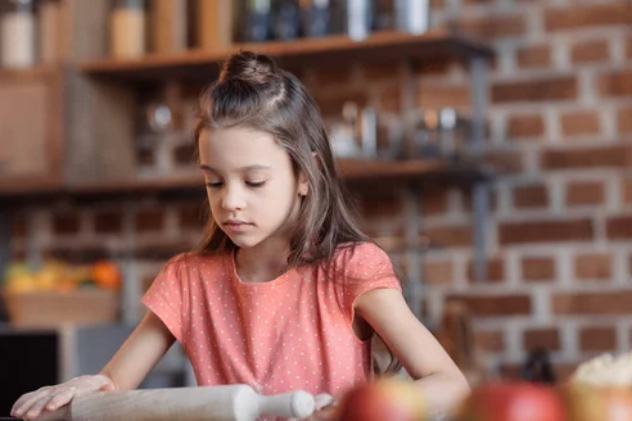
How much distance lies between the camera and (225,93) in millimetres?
1578

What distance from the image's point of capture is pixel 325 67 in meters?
3.08

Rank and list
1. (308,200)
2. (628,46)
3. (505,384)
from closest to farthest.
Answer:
(505,384), (308,200), (628,46)

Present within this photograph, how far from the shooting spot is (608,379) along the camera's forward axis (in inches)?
37.1

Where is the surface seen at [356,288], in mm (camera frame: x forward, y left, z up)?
(1547, -51, -98)

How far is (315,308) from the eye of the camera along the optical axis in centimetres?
163

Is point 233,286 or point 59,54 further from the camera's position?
point 59,54

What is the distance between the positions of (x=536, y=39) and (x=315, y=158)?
1400 mm

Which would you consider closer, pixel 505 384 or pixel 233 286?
pixel 505 384

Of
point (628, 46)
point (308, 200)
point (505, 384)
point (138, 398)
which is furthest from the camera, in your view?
point (628, 46)

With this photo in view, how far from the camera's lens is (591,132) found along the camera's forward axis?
2.84 meters

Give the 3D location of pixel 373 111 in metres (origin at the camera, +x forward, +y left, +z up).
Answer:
(2.94, -0.14, 0.24)

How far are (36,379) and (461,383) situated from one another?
5.84ft

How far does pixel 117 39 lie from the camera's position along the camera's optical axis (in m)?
3.15

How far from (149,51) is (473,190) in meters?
0.93

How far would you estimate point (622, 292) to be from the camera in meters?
2.79

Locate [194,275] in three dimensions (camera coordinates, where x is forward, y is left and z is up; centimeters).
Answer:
(171, 17, -9)

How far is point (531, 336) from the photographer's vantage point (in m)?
2.86

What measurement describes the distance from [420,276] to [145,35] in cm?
96

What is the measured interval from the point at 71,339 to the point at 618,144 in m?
1.35

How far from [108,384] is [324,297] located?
34 cm

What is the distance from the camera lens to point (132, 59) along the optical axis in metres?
3.06

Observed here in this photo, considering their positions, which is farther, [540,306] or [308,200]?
[540,306]
